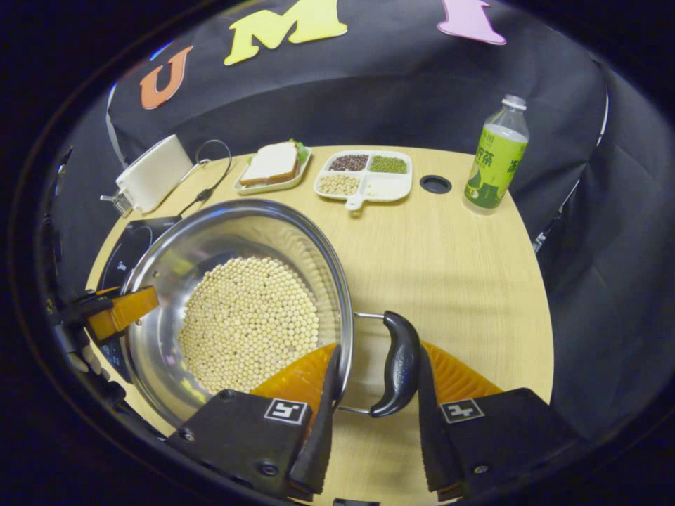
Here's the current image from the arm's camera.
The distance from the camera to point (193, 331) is 227 mm.
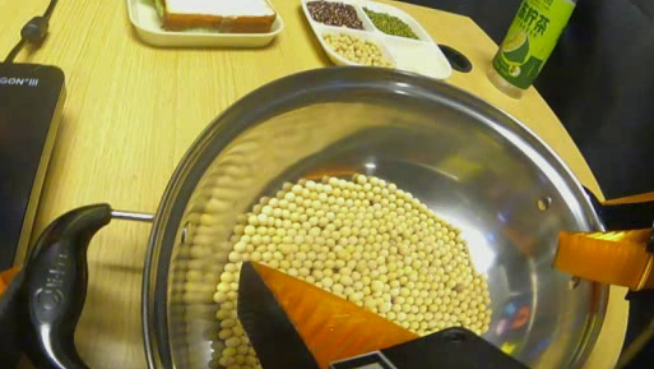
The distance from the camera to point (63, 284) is 111 mm.
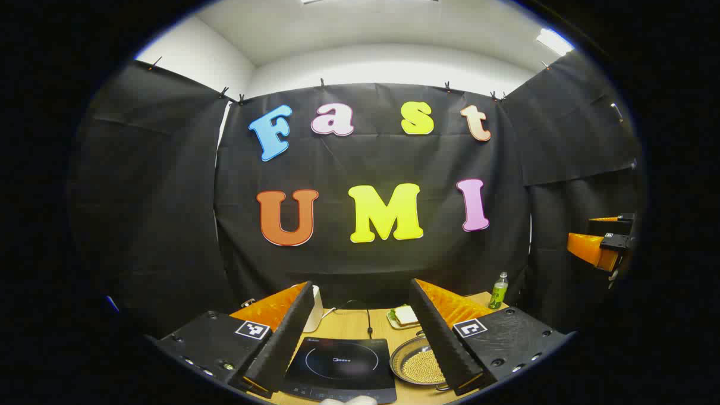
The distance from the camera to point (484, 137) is 874 mm.
